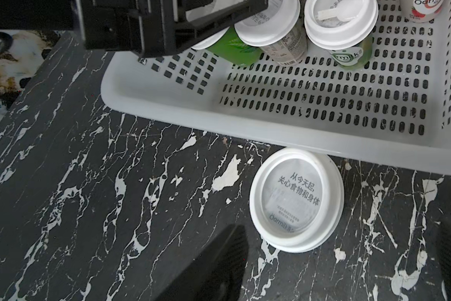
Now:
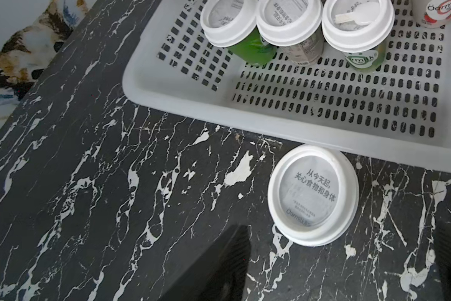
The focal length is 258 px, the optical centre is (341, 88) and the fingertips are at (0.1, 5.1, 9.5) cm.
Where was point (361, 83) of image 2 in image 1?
[349, 81]
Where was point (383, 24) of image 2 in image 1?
[366, 19]
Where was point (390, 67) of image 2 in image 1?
[379, 64]
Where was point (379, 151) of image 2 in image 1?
[362, 152]
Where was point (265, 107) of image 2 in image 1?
[252, 109]
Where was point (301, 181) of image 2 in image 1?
[285, 185]
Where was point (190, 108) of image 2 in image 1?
[172, 113]
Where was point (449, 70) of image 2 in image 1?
[438, 65]
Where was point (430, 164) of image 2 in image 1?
[415, 165]
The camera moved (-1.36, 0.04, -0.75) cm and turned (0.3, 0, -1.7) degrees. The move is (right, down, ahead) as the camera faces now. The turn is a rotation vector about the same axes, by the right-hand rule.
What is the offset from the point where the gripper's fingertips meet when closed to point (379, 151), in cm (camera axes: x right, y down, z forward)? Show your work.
Same point in image 1: (362, 152)
Lens distortion: small
Corrected for the turn = (362, 152) rotated by (-0.3, 0, 1.7) degrees = (360, 154)
Shift in x = 360 − 379 = -19 px
Pixels from centre = 360 − 341 = 19 px
Depth = (focal length × move right − pixels from centre × move ahead) / shift = (258 × (-1.36) − 19 × (-0.75)) / (-19) = (-350.88 − (-14.25)) / (-19) = -336.63 / (-19) = 17.7 cm
Right of the camera ≈ 2.6 cm
Down from the camera ≈ 4.0 cm
From the fingertips = (right, down, depth) − fingertips = (2.6, 4.0, 17.7) − (0.1, 5.1, 9.5) = (2.5, -1.1, 8.2) cm
Between the fingers? no
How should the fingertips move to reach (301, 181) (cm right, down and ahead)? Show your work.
Same point in image 1: (285, 185)
Lens distortion: small
Corrected for the turn = (285, 185) rotated by (-0.3, 0, 1.7) degrees = (282, 185)
Shift in x = 282 − 301 = -19 px
Pixels from centre = 282 − 341 = -59 px
Depth = (focal length × move right − pixels from centre × move ahead) / shift = (258 × (-1.36) − (-59) × (-0.75)) / (-19) = (-350.88 − 44.25) / (-19) = -395.13 / (-19) = 20.8 cm
Right of the camera ≈ -3.2 cm
Down from the camera ≈ 6.9 cm
From the fingertips = (right, down, depth) − fingertips = (-3.2, 6.9, 20.8) − (0.1, 5.1, 9.5) = (-3.3, 1.8, 11.3) cm
Between the fingers? no
